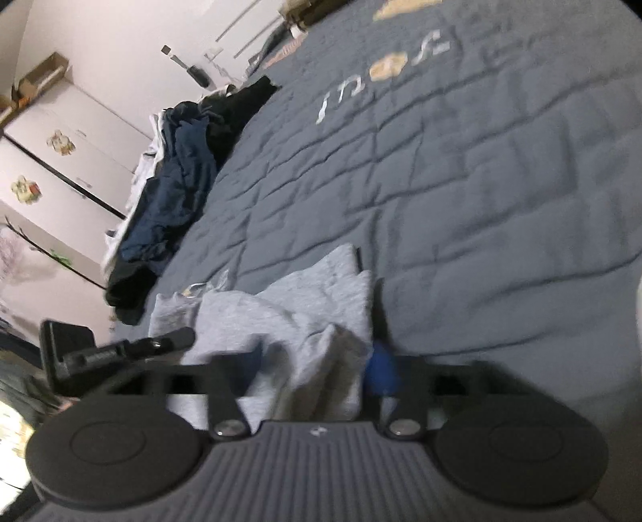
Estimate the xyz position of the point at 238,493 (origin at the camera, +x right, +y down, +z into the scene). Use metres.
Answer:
(-0.013, 0.037, 0.038)

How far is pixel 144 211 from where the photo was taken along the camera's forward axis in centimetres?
51.5

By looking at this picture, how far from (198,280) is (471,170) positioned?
12.53 inches

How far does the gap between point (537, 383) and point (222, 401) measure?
4.48 inches

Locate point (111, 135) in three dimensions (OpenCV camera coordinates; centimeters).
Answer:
(-162.2, -104.9, 175.4)

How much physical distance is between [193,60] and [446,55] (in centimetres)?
190.6

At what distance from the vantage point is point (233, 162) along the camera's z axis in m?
0.49

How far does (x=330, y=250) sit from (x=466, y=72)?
0.687 feet

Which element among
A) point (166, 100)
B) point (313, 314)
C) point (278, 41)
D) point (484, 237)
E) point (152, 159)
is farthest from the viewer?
point (166, 100)

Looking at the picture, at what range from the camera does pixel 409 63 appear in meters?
0.27

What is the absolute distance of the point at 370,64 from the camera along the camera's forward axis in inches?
13.36

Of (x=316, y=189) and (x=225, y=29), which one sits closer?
(x=316, y=189)

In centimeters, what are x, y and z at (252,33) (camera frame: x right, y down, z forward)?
(-36.2, -129.7, 123.6)

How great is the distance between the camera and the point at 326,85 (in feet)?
1.32

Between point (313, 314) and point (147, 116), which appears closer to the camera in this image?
point (313, 314)

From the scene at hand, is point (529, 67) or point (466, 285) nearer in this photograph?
point (466, 285)

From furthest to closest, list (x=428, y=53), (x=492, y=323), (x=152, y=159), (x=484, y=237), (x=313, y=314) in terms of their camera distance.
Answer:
(x=152, y=159), (x=428, y=53), (x=313, y=314), (x=484, y=237), (x=492, y=323)

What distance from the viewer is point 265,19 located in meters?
1.15

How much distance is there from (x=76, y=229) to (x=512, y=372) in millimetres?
2206

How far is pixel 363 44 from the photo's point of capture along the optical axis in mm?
419

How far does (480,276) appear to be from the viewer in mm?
129

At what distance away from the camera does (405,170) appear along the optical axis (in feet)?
0.66

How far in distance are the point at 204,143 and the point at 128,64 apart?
1.90 metres
